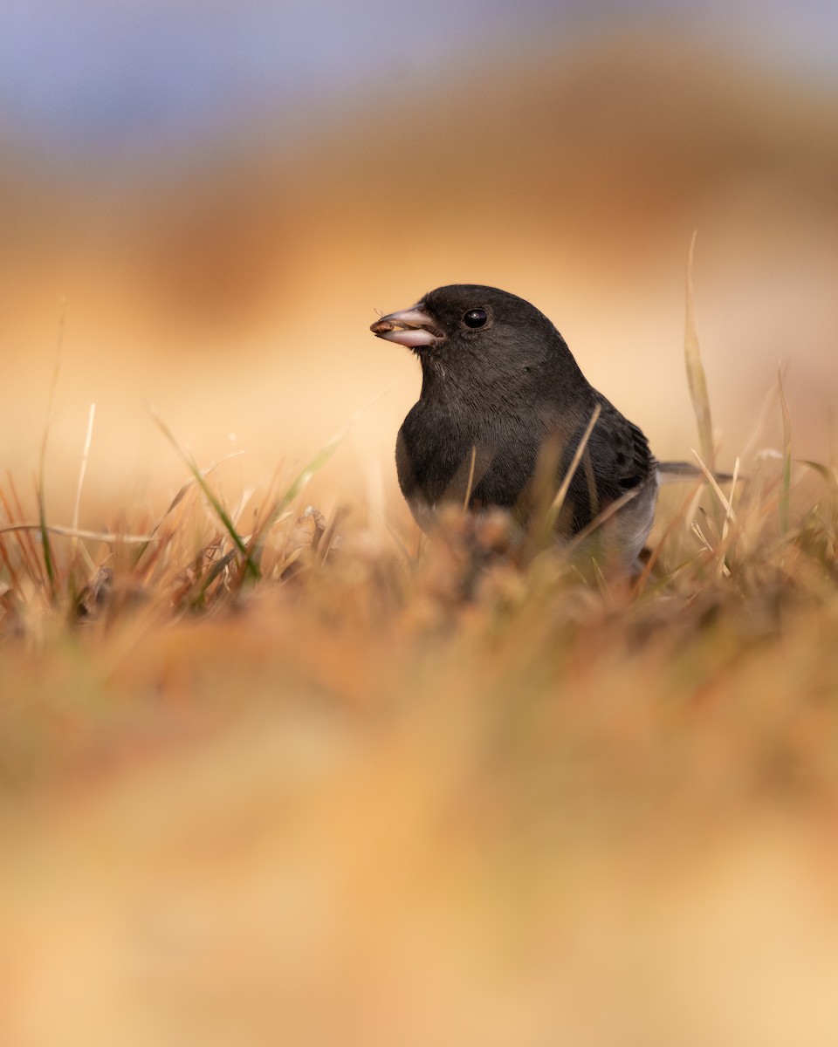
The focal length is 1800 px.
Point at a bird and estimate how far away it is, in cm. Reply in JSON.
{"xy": [514, 422], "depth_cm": 48.6}
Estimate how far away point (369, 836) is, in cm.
31.6
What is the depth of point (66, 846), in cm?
31.9
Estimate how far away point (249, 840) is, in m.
0.32
